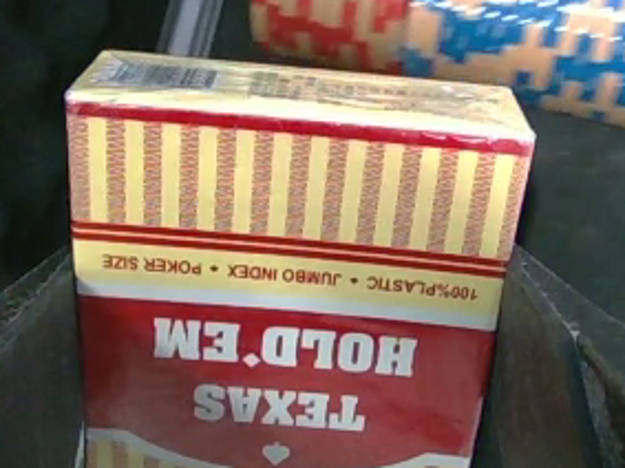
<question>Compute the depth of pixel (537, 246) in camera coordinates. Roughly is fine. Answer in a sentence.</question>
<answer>As far as I can tell, pixel (537, 246) is 7 inches from the camera.</answer>
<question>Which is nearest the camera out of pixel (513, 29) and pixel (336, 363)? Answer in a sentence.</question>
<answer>Comparing pixel (513, 29) and pixel (336, 363), the smaller distance from the camera belongs to pixel (336, 363).</answer>
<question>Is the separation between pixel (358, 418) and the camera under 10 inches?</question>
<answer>yes</answer>
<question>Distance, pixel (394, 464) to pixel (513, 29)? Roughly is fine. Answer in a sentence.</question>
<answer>A string stretched from pixel (394, 464) to pixel (513, 29) would measure 3 inches.</answer>
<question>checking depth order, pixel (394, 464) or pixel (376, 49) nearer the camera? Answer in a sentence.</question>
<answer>Between pixel (394, 464) and pixel (376, 49), the one closer to the camera is pixel (394, 464).</answer>
